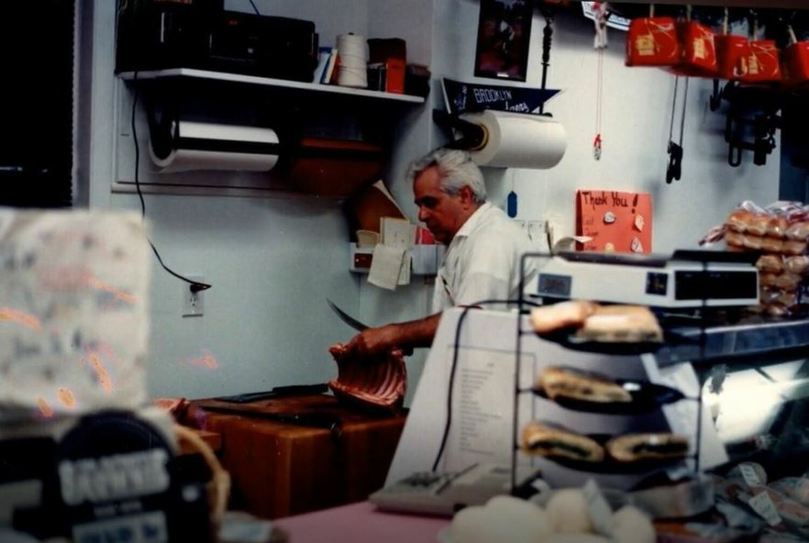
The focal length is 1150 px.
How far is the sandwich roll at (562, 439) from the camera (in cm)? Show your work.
Opposite edges: (520, 435), (605, 451)
Actual span ≈ 14.3 cm
Span in pixels = √((605 - 520)² + (451 - 435)²) = 86 px
Depth = focal length · actual span / span in pixels = 1150 · 14.3 / 86 = 191.2 cm
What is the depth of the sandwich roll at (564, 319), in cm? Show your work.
Opposite edges: (529, 320), (598, 306)
Actual span ≈ 11.8 cm
Span in pixels = √((598 - 529)² + (320 - 306)²) = 70 px
Depth = focal length · actual span / span in pixels = 1150 · 11.8 / 70 = 193.9 cm
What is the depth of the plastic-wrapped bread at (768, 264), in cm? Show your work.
Opposite edges: (755, 264), (783, 264)
Actual span ≈ 7.0 cm
Span in pixels = 783 - 755 = 28 px
Depth = focal length · actual span / span in pixels = 1150 · 7.0 / 28 = 287.5 cm
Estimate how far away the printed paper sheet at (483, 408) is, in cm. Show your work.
Opposite edges: (481, 349), (478, 463)
Actual span ≈ 22.1 cm
Span in pixels = √((481 - 478)² + (463 - 349)²) = 114 px
Depth = focal length · actual span / span in pixels = 1150 · 22.1 / 114 = 222.9 cm
